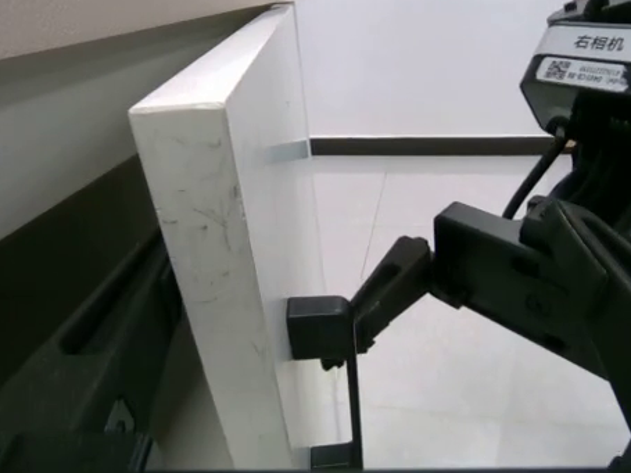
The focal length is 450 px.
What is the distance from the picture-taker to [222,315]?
0.102 meters

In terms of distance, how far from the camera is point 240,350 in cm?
10.4

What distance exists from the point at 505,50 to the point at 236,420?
5.043 ft

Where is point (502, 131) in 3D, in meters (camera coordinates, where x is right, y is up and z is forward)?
(0.626, 0.355, 1.487)

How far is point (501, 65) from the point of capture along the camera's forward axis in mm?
1402

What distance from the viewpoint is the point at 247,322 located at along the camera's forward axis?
0.101 meters

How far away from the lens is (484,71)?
55.08 inches

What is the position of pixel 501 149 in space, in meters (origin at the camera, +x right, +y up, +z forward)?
(0.628, 0.298, 1.503)

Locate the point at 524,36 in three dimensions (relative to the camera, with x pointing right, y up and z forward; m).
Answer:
(0.647, 0.620, 1.369)

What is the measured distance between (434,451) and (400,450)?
0.051m

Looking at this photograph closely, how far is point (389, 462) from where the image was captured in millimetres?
649

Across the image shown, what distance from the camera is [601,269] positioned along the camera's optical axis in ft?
0.308

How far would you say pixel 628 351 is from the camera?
0.085 meters

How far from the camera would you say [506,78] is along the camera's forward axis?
1.411 meters
